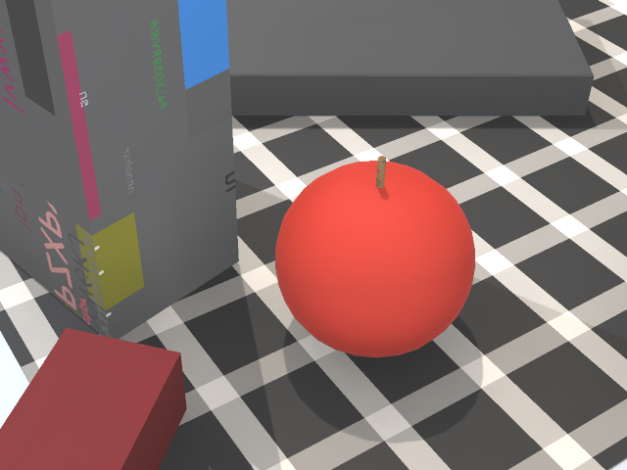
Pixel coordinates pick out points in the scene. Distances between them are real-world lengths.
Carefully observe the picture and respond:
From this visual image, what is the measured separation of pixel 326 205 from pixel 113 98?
0.07m

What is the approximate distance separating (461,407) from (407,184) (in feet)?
0.24

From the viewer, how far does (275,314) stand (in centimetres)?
33.2

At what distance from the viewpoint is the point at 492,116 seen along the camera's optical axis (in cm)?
42.8

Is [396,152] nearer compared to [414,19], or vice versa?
[396,152]

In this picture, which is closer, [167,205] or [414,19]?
[167,205]

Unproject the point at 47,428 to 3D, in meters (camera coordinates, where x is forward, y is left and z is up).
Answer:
(0.262, 0.072, -0.053)

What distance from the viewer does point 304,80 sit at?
1.358 feet

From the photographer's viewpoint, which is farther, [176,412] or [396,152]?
[396,152]

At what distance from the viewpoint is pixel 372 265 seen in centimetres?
27.9

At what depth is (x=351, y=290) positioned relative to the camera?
0.923 ft

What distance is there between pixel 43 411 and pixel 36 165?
7.6 cm

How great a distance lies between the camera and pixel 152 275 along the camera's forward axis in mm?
319

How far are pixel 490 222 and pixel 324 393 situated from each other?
0.352 ft

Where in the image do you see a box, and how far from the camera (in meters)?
[405,59], 0.423 meters

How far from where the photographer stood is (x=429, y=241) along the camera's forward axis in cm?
28.3

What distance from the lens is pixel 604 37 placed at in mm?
485

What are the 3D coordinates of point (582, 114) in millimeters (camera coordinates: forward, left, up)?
(428, -119, 54)
